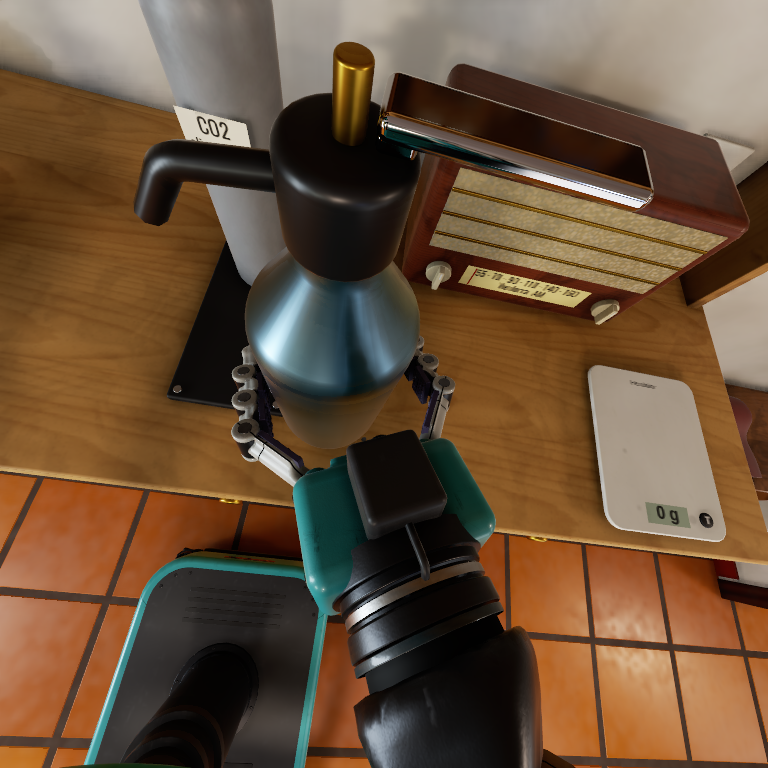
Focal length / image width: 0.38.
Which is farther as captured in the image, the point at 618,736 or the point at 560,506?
the point at 618,736

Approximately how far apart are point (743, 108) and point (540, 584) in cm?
135.9

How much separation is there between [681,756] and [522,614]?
672 millimetres

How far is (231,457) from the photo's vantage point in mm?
358

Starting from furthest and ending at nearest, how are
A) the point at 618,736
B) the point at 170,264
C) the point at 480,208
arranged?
the point at 618,736 → the point at 170,264 → the point at 480,208

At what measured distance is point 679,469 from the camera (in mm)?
430

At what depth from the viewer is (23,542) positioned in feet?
3.242

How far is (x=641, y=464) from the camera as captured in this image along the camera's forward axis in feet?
1.388

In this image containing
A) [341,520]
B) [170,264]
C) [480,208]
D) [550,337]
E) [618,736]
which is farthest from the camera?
[618,736]

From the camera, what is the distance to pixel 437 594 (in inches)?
4.42

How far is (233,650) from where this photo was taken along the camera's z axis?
0.795m

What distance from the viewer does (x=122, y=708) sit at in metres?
0.731

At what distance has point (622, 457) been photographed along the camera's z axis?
42.2cm

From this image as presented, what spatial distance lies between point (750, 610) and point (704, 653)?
0.304 metres

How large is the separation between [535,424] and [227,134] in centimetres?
44.7

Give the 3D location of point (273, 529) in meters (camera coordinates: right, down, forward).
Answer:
(-0.381, 0.502, 1.115)

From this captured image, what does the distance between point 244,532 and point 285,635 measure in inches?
14.79

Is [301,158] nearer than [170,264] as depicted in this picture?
Yes

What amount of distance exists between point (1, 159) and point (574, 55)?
0.760 metres

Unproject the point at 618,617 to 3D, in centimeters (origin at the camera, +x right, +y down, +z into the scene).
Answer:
(87.8, 87.5, 121.1)

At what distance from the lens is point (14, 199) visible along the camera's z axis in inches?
16.48

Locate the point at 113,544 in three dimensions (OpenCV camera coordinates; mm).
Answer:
(-857, 509, 1025)

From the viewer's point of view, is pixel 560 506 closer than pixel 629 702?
Yes
